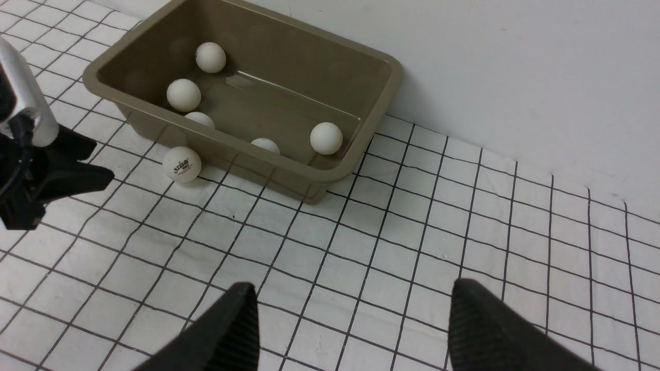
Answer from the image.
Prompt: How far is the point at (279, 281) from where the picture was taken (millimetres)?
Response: It's about 487 millimetres away.

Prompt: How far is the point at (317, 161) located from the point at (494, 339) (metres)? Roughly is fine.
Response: That's roughly 0.51 metres.

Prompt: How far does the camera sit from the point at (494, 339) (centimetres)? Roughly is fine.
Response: Estimated at 9 centimetres.

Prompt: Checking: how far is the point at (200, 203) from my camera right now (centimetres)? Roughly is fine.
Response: The camera is 53 centimetres from the point at (200, 203).

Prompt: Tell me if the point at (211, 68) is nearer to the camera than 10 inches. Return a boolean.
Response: False

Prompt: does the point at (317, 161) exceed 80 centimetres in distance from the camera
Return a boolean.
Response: False

